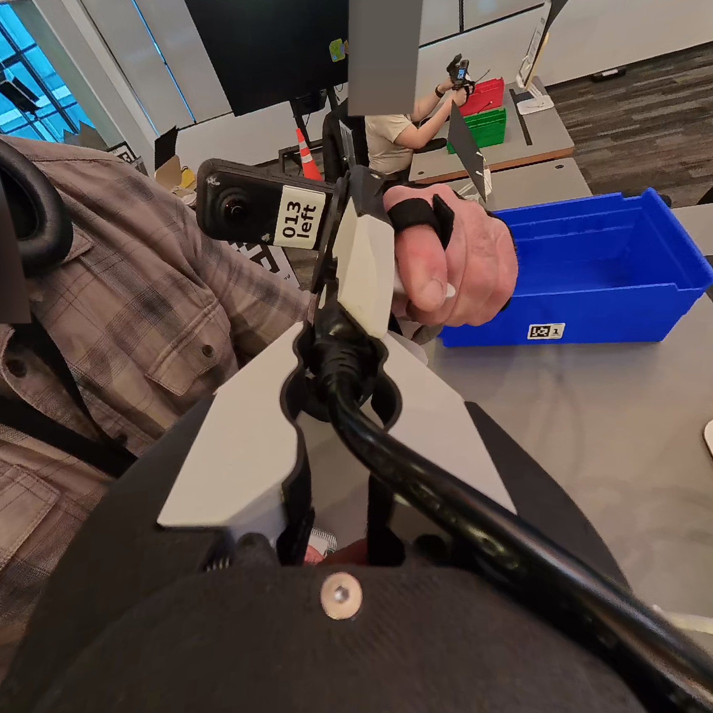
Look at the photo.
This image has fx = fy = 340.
From the look of it, the blue bin near (591, 273) is 0.560 m from the camera.
From the look of it, point (644, 538) is 0.319 m from the camera.
From the look of it, point (355, 297) is 0.126 m from the camera.
From the look of it, point (514, 173) is 1.670 m from the camera.
